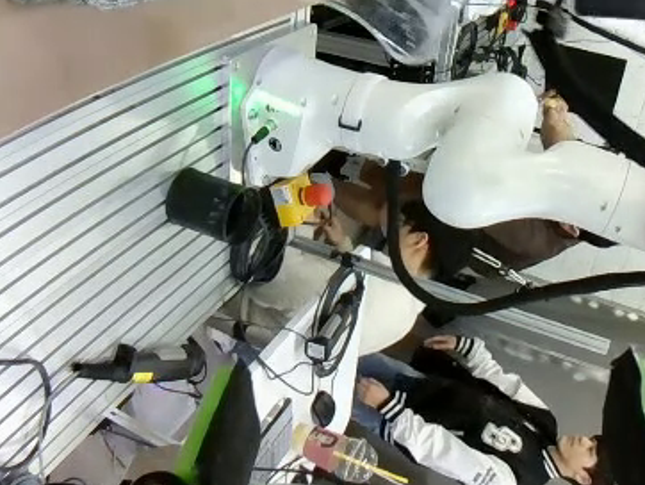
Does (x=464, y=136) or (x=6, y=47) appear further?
(x=464, y=136)

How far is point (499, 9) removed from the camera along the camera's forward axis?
1.990 m

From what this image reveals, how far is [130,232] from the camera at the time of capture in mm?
793

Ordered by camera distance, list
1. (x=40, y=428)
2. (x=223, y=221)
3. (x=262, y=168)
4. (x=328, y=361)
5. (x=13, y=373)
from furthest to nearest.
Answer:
(x=328, y=361) > (x=262, y=168) > (x=223, y=221) > (x=40, y=428) > (x=13, y=373)

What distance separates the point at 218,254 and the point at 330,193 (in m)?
0.206

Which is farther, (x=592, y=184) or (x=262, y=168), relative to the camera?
(x=262, y=168)

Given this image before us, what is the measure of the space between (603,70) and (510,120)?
2267 millimetres

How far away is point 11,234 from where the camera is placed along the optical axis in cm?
60.7

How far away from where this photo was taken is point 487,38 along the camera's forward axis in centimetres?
212.5

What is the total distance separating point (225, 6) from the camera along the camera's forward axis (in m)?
0.574

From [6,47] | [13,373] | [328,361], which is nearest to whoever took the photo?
[6,47]

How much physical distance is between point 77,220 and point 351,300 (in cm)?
68.1

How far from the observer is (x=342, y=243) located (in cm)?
122.4

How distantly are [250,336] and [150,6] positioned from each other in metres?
0.736

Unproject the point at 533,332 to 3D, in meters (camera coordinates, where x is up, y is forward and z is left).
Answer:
(-0.602, 4.056, -1.372)

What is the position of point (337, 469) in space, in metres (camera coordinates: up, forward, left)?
(-0.449, 1.226, -0.023)

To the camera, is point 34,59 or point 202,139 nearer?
point 34,59

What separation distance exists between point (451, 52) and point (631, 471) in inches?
76.16

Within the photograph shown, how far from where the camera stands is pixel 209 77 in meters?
0.834

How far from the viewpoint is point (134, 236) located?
799mm

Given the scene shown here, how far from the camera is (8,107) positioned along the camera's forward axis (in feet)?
1.298

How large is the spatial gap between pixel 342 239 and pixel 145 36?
2.522 feet

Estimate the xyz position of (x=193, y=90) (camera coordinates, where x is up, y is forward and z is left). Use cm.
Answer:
(19.5, 81.5, 17.1)
